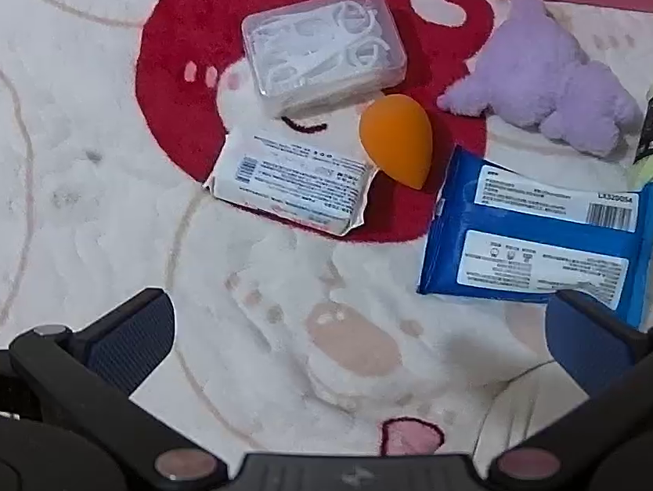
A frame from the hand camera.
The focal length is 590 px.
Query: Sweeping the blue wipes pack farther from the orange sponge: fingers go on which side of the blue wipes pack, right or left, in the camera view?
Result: Left
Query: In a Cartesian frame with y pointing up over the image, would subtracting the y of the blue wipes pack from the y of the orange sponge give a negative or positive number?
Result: Positive
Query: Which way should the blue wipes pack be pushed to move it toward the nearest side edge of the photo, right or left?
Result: Right
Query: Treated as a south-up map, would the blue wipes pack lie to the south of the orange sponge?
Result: No
